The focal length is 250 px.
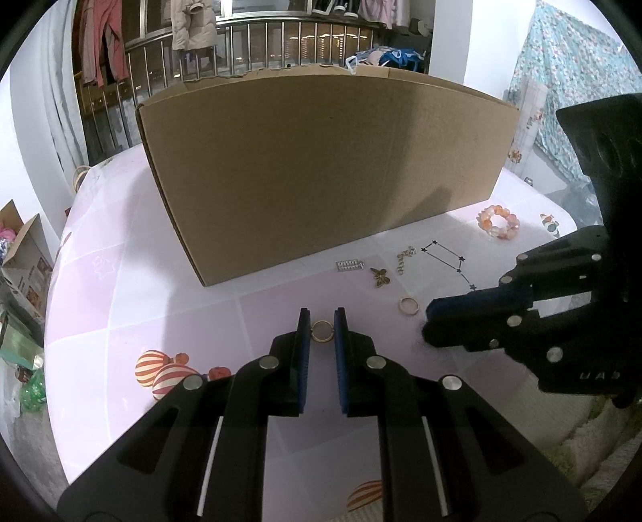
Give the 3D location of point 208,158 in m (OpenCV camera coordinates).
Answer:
(-0.050, -0.043, 0.093)

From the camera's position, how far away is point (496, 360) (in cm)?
11.3

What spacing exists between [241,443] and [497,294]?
12.2cm

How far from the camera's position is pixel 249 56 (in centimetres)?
156.9

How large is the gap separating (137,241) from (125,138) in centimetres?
235.6

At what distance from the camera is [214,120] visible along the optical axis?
0.083 metres

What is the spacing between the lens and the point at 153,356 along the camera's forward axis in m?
0.109

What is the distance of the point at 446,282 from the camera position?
0.513 feet

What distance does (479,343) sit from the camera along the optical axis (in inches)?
3.58

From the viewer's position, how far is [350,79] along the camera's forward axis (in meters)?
0.090

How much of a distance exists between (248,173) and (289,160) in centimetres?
2.0

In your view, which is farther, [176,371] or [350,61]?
[350,61]

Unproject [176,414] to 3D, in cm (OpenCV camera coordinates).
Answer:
(-4.3, 4.7, 5.3)

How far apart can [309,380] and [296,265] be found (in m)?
0.077

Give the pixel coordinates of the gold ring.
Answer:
(322, 330)

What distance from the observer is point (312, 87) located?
3.46 inches

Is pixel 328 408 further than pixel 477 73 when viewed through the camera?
No

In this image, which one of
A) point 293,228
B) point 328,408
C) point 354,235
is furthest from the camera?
point 354,235
